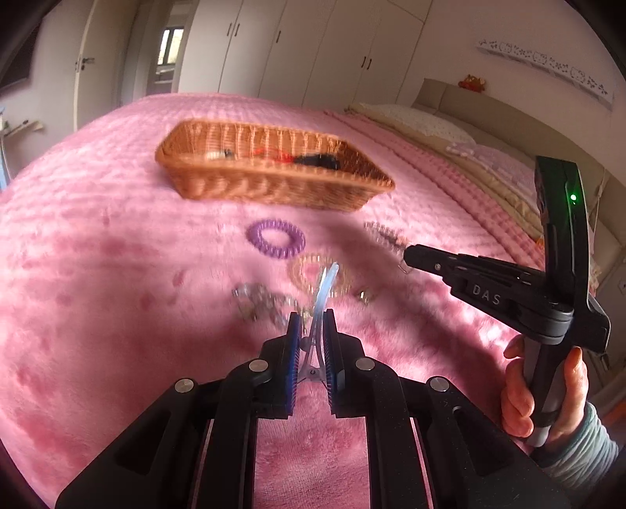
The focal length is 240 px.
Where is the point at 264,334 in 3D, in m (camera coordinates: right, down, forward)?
(-0.031, 0.049, 0.149)

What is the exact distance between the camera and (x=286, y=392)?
0.065 meters

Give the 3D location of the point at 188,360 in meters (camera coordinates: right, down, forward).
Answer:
(-0.072, 0.059, 0.118)

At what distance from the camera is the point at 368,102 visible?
199.5cm

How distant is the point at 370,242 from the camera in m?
0.275

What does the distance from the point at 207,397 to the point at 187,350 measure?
0.242 feet

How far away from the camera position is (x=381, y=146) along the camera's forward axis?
84.8 centimetres

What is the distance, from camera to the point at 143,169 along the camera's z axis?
25.7cm

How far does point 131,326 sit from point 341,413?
5.33 inches

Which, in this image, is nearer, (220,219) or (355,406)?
(355,406)

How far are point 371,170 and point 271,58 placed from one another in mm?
1966

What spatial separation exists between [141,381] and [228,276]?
102mm

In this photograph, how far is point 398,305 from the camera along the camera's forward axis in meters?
0.206

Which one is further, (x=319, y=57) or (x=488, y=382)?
(x=319, y=57)

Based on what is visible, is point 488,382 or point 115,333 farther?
point 488,382

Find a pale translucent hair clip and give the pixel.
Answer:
(321, 297)

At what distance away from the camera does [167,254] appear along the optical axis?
17.2 centimetres

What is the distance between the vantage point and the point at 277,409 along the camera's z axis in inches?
2.42
